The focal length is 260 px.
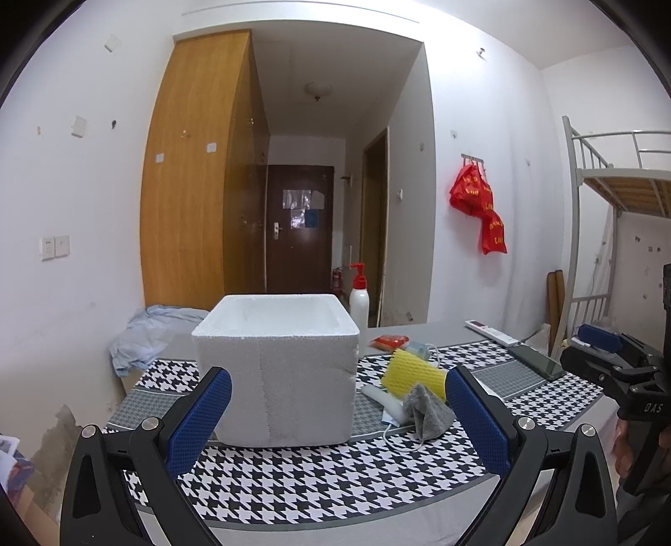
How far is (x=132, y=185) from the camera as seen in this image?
1.072 metres

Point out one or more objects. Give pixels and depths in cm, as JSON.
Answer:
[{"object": "white foam box", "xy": [276, 369], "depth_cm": 25.5}, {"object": "blue garment", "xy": [146, 332], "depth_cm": 109.0}, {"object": "yellow sponge", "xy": [414, 373], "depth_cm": 37.5}, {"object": "grey cloth", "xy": [426, 411], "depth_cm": 29.9}, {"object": "houndstooth table mat", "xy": [314, 475], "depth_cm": 24.5}]

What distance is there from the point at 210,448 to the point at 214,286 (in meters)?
1.323

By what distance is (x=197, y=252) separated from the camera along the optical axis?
136.4cm

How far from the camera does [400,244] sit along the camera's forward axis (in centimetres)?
199.0

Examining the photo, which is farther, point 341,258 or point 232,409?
point 341,258

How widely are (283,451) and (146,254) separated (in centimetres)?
158.5

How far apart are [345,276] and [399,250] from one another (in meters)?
1.861

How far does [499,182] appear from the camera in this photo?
149.9 centimetres

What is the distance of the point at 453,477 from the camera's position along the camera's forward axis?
22.7cm

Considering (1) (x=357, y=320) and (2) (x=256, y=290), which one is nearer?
(1) (x=357, y=320)

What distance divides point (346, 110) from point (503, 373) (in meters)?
3.254

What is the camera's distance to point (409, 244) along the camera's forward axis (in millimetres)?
1836

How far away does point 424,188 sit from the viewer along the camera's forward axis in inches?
61.79

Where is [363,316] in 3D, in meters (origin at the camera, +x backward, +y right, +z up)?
(-0.523, 0.053, -0.049)

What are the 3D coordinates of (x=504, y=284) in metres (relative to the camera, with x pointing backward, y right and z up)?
(-1.692, 1.281, 0.059)

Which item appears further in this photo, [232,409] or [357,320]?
[357,320]

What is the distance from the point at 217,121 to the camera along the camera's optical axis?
118.9cm
